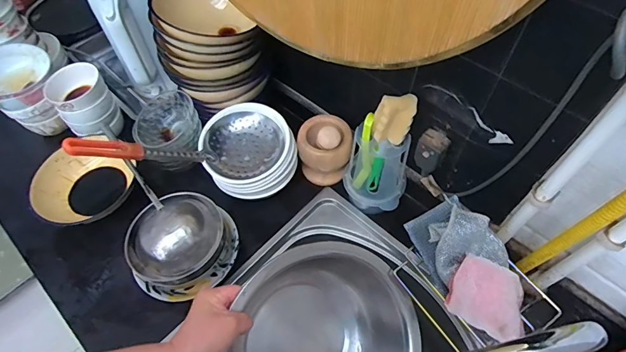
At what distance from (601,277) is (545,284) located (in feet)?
0.262

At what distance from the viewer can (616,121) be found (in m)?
0.381

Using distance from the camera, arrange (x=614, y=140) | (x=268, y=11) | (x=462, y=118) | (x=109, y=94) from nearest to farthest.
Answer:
(x=614, y=140) < (x=268, y=11) < (x=462, y=118) < (x=109, y=94)

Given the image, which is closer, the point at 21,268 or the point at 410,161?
the point at 410,161

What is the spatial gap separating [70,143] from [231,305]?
1.048 ft

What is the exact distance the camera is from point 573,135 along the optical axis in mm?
453

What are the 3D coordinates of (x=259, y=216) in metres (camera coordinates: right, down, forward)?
(-0.110, 0.082, 0.789)

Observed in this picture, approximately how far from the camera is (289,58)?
701mm

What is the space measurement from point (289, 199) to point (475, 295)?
400 millimetres

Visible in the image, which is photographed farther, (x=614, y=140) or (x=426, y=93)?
(x=426, y=93)

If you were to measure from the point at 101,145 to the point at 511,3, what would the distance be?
0.538m

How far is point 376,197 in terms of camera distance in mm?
684

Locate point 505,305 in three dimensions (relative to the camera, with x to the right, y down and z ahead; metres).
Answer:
(0.250, 0.167, 0.500)

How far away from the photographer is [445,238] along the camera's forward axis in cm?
51.0

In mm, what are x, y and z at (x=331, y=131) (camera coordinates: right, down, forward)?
(32, -75, 651)

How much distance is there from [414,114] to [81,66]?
25.72 inches

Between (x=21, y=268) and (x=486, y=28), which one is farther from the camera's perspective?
(x=21, y=268)

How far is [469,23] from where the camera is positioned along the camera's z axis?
35.5 cm

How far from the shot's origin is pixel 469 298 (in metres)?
0.496

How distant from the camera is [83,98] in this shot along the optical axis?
0.743m

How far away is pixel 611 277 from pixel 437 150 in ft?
0.986

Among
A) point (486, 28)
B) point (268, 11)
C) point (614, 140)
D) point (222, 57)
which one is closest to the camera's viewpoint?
point (486, 28)

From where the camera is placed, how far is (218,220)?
26.21 inches
